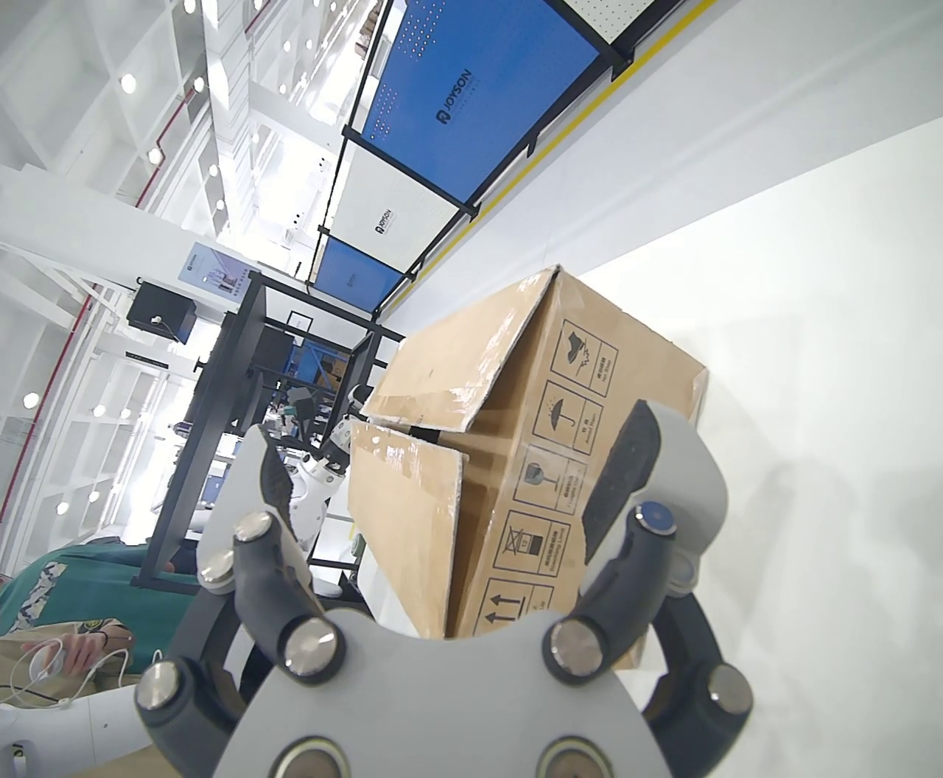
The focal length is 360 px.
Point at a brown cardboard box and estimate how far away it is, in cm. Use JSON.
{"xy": [528, 382], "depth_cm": 20.7}
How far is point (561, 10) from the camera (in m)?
1.636
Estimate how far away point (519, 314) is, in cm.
21.6
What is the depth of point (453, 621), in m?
0.199
